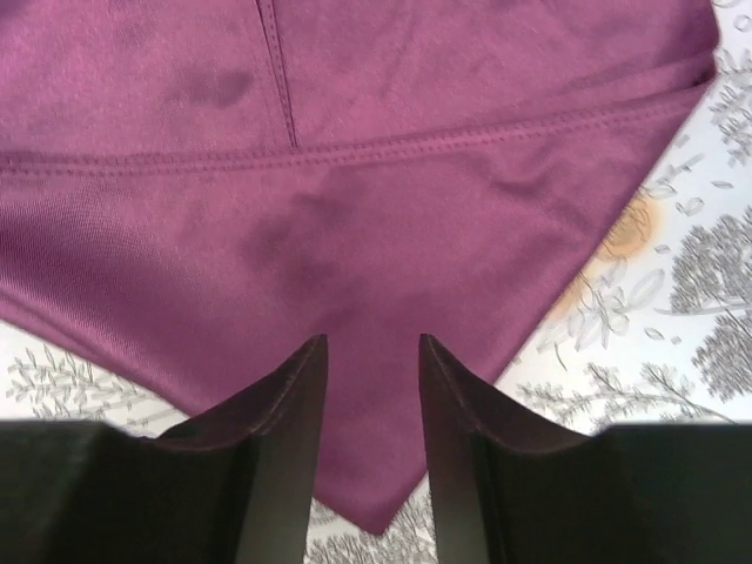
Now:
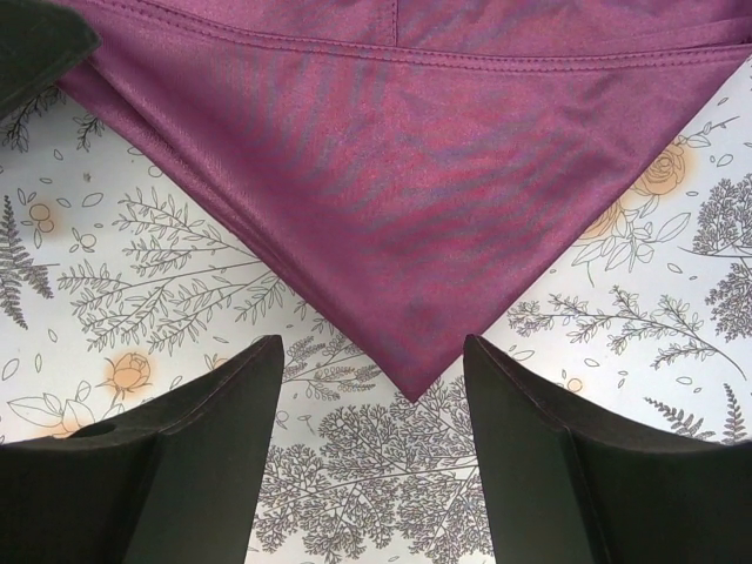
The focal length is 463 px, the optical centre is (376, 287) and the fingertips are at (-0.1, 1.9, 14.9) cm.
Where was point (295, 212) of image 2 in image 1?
[206, 362]
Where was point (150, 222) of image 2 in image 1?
[51, 385]
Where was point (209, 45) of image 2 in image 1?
[72, 184]
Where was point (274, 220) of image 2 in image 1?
[181, 380]
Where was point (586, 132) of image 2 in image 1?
[532, 206]
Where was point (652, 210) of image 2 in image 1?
[620, 275]
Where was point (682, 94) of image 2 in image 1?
[633, 153]
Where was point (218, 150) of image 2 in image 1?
[98, 311]
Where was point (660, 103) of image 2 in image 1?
[611, 166]
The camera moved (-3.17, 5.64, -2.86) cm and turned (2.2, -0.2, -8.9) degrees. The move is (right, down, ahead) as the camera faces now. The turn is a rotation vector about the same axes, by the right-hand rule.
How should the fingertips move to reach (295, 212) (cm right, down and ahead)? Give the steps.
Same point in image 1: (206, 362)
Lens distortion: small
Corrected for the turn = (206, 362) rotated by (-2.2, 0.2, 8.9) degrees = (196, 353)
Disparity in y = 353 − 212 = 141 px
Pixels from centre = 353 − 287 = 66 px
Depth = (focal length × move down − pixels from centre × move ahead) ÷ disparity = (463 × 5.64 − 66 × (-2.86)) ÷ 141 = (2611.32 − (-188.76)) ÷ 141 = 2800.08 ÷ 141 = 19.9 cm
Right of the camera = (x − centre x) × depth ÷ focal length = (295 − 376) × 19.9 ÷ 463 = -3.5 cm
Down from the camera = (y − centre y) × depth ÷ focal length = (212 − 287) × 19.9 ÷ 463 = -3.2 cm
From the fingertips = (right, down, depth) − fingertips = (-3.5, -3.2, 19.9) − (-0.1, 1.9, 14.9) = (-3.4, -5.1, 5.0) cm
Between the fingers? no
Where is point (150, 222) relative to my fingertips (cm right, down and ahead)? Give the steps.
Same point in image 1: (51, 385)
Lens distortion: small
Corrected for the turn = (51, 385) rotated by (-2.2, 0.2, 8.9) degrees = (39, 352)
Disparity in y = 352 − 222 = 130 px
Pixels from centre = 352 − 287 = 65 px
Depth = (focal length × move down − pixels from centre × move ahead) ÷ disparity = (463 × 5.64 − 65 × (-2.86)) ÷ 130 = (2611.32 − (-185.9)) ÷ 130 = 2797.22 ÷ 130 = 21.5 cm
Right of the camera = (x − centre x) × depth ÷ focal length = (150 − 376) × 21.5 ÷ 463 = -10.5 cm
Down from the camera = (y − centre y) × depth ÷ focal length = (222 − 287) × 21.5 ÷ 463 = -3.0 cm
From the fingertips = (right, down, depth) − fingertips = (-10.5, -3.0, 21.5) − (-0.1, 1.9, 14.9) = (-10.4, -4.9, 6.6) cm
Between the fingers? no
